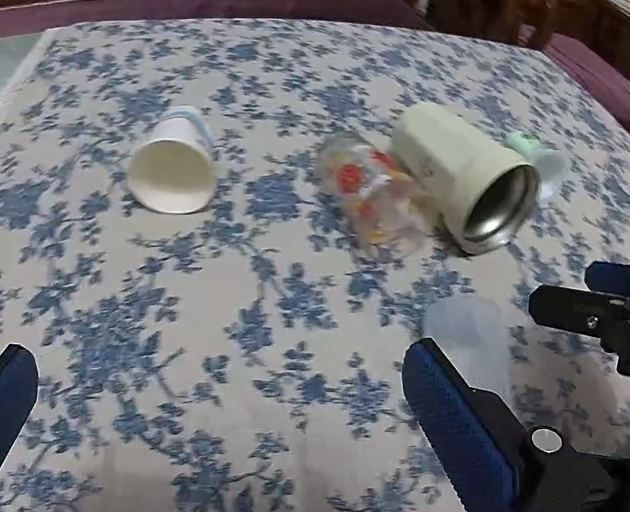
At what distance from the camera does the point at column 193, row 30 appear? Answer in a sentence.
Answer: The camera sees the point at column 193, row 30 at a depth of 0.628 metres.
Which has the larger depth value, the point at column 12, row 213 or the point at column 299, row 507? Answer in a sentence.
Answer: Of the point at column 12, row 213 and the point at column 299, row 507, the more remote from the camera is the point at column 12, row 213.
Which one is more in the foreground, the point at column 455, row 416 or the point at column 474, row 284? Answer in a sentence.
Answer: Of the point at column 455, row 416 and the point at column 474, row 284, the one in front from the camera's view is the point at column 455, row 416.
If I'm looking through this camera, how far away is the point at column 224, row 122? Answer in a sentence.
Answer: In camera coordinates, the point at column 224, row 122 has a depth of 0.457 metres.
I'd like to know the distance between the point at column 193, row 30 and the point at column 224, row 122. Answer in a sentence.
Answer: The real-world distance between the point at column 193, row 30 and the point at column 224, row 122 is approximately 0.284 metres.
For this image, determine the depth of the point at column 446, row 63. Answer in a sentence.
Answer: The point at column 446, row 63 lies at roughly 0.667 metres from the camera.
